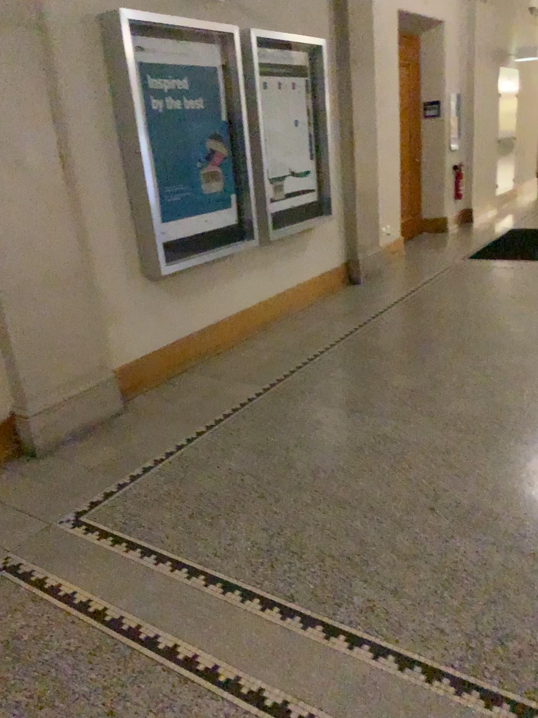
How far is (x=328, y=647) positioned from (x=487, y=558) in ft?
2.27

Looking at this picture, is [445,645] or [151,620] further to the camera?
[151,620]

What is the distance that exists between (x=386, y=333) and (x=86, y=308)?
2225 millimetres

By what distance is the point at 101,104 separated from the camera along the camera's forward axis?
341 centimetres

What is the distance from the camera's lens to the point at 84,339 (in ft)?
11.0

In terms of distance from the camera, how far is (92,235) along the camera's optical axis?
3406 mm

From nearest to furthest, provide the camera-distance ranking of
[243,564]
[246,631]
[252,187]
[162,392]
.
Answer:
[246,631]
[243,564]
[162,392]
[252,187]

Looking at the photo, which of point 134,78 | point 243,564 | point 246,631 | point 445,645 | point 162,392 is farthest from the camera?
point 162,392

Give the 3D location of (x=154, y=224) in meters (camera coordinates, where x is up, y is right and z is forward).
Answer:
(0.79, -0.71, 3.69)

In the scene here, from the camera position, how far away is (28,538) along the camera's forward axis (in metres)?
2.44

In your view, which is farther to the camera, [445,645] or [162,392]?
[162,392]

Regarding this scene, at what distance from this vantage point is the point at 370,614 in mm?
1896

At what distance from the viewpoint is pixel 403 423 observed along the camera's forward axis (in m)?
3.10

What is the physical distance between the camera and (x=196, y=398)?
3662mm

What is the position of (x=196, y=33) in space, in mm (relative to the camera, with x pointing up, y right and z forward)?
(2057, -464, 3848)

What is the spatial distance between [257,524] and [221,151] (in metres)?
2.81

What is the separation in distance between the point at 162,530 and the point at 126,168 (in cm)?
218

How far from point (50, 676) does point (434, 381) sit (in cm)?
256

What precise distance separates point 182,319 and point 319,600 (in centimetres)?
257

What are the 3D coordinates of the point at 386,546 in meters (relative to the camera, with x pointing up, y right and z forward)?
(-0.73, 0.44, 2.20)

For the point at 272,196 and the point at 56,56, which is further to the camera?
the point at 272,196

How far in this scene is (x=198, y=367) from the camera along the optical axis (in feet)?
13.7

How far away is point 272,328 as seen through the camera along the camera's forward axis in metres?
4.91
